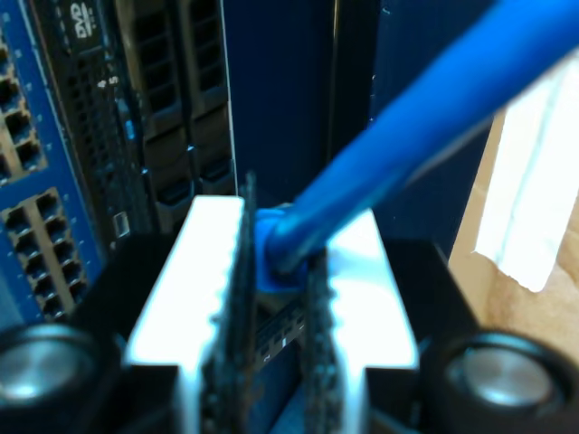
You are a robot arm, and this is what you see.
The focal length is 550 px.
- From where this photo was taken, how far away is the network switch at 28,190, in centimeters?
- 25 cm
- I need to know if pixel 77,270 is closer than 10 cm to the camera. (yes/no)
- no
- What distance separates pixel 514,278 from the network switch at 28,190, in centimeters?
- 28 cm
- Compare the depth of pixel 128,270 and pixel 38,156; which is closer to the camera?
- pixel 128,270
